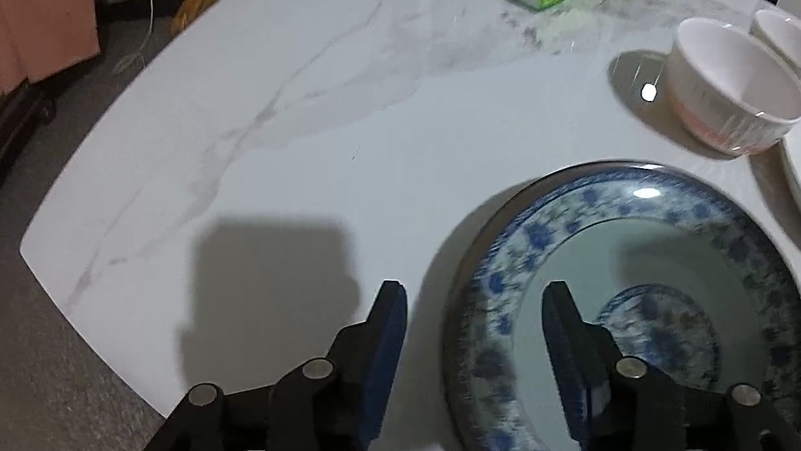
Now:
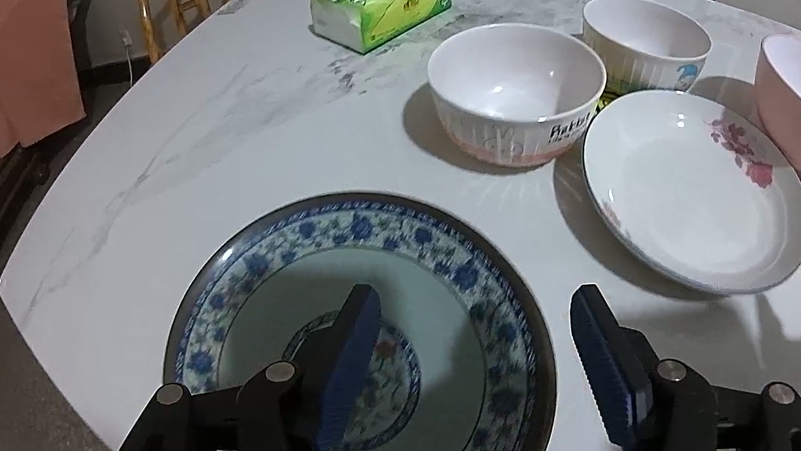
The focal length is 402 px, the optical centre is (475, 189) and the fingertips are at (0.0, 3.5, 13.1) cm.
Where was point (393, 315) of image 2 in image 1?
[685, 287]
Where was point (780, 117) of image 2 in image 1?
out of view
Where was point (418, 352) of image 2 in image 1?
[713, 321]
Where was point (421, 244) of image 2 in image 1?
[700, 219]
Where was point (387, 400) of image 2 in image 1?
[698, 369]
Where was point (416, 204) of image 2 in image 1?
[696, 181]
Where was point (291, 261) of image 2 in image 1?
[576, 231]
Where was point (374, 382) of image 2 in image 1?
[684, 353]
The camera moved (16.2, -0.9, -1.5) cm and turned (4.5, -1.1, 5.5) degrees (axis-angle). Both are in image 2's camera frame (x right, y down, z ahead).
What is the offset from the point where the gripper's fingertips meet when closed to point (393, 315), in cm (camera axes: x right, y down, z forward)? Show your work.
Same point in image 1: (685, 287)
Lens distortion: too large to triangulate
Depth ≈ 19.7 cm
Right of the camera ≈ -4.3 cm
Down from the camera ≈ 6.5 cm
From the fingertips = (right, down, depth) - fingertips = (-4.3, 6.5, 19.7) - (0.0, 3.5, 13.1) = (-4.3, 3.0, 6.6) cm
Between the fingers? no
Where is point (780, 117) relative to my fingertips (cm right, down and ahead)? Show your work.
Same point in image 1: out of view, so can't triangulate
Depth ≈ 22.8 cm
Right of the camera ≈ 22.3 cm
Down from the camera ≈ -5.3 cm
From the fingertips = (right, down, depth) - fingertips = (22.3, -5.3, 22.8) - (0.0, 3.5, 13.1) = (22.3, -8.8, 9.7) cm
Between the fingers? no
